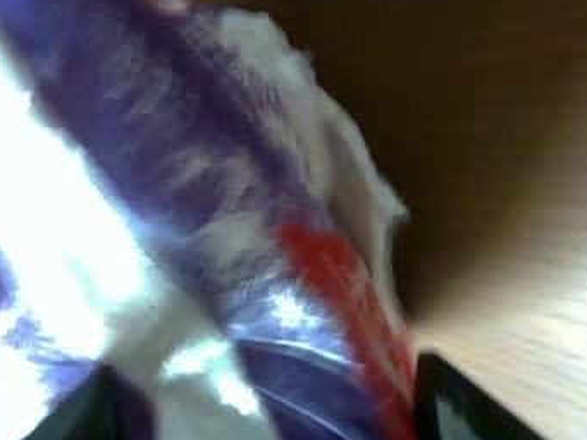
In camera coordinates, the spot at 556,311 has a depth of 14 cm.
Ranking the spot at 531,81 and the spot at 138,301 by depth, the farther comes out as the spot at 531,81.
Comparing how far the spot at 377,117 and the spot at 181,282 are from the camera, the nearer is the spot at 181,282.
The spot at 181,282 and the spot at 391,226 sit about 9 cm from each other.
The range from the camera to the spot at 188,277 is 9 cm.
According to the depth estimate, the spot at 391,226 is 16 cm from the camera.
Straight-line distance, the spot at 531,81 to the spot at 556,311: 6 cm.
